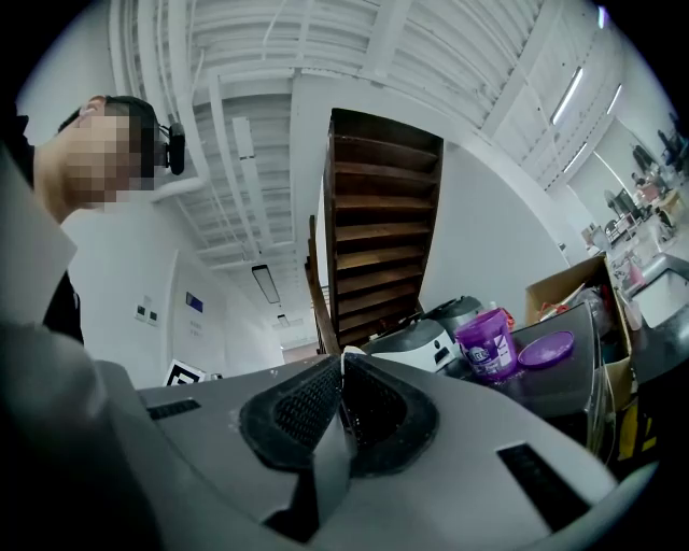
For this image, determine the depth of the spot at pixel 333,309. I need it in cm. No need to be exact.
Approx. 174 centimeters
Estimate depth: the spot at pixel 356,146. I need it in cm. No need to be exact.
Approx. 110 centimeters
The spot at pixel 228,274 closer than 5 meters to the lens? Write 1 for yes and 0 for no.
1
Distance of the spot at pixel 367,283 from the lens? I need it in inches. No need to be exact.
Approx. 69 inches
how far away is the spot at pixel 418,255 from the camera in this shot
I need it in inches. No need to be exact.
Approx. 72 inches
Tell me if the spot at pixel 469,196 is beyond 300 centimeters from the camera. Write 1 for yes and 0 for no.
0
